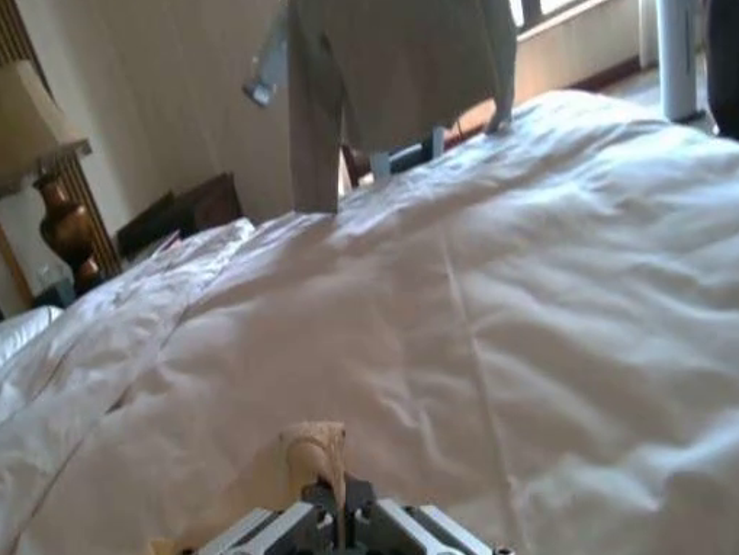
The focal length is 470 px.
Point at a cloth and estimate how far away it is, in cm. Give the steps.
Location: (394, 58)
Edges: (289, 97), (513, 97)
Span in the image = 513 - 289 = 224 px
Real span: about 56.5 cm
Distance = focal length * real span / span in the image = 470 * 56.5 / 224 = 118.5 cm
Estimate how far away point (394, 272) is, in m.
0.799
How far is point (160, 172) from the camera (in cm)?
336.7
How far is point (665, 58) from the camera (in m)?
2.673
